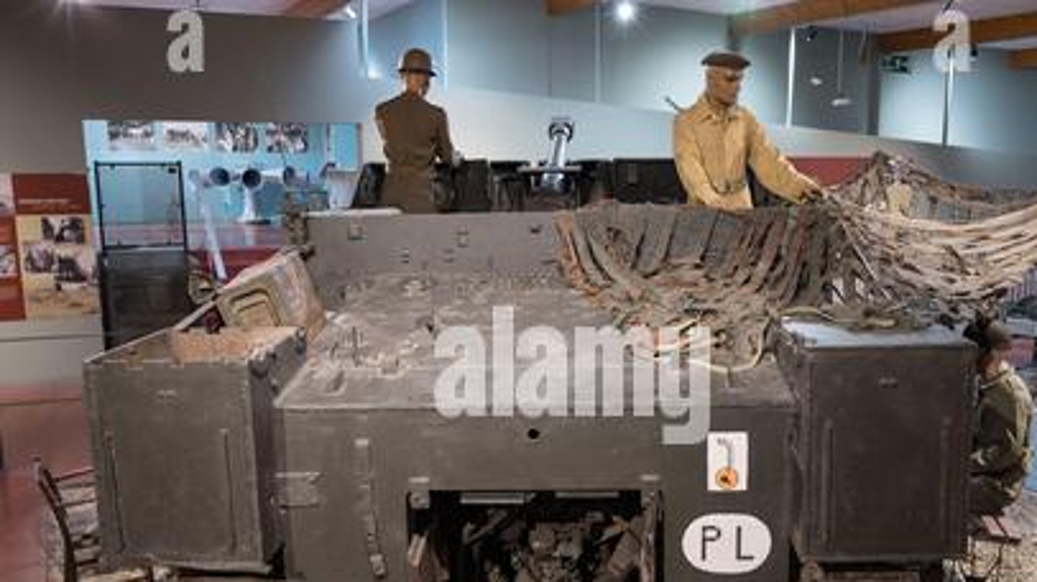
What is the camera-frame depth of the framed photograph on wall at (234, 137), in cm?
1043.0
